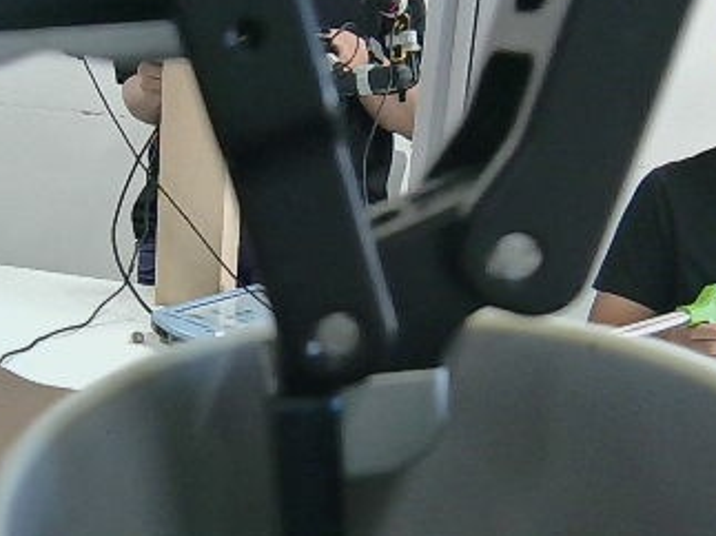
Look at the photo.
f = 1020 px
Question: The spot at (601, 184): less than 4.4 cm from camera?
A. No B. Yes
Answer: A

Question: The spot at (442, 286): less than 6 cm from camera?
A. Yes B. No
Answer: B

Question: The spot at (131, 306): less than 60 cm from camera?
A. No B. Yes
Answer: A

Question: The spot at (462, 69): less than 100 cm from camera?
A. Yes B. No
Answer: A

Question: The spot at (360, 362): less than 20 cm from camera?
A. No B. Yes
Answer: B

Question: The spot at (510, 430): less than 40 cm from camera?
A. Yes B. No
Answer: A

